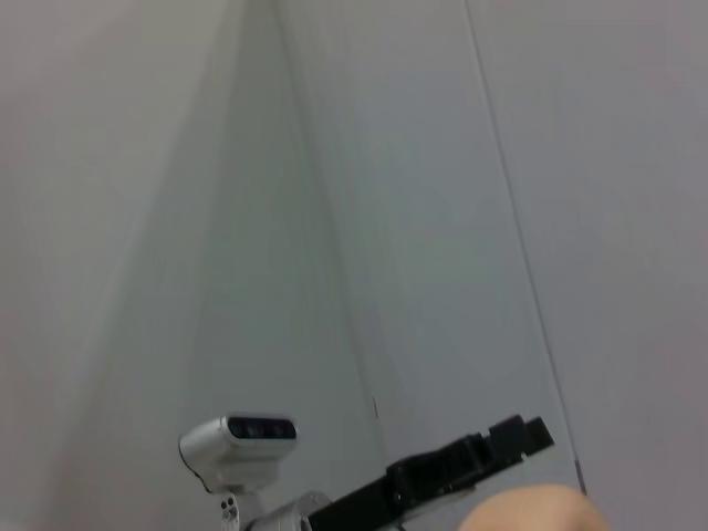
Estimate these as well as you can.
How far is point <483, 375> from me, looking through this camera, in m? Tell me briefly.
In camera coordinates, point <483, 375> has a depth of 0.639 m.

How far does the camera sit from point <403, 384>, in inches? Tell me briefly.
Seen from the camera, point <403, 384> lies at a depth of 27.7 in.

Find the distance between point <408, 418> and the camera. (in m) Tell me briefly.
Point <408, 418> is at a depth of 0.702 m.

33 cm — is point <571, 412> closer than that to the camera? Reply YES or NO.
NO.

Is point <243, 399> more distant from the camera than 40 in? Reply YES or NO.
NO.

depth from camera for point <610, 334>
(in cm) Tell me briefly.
Point <610, 334> lies at roughly 56.0 cm from the camera.

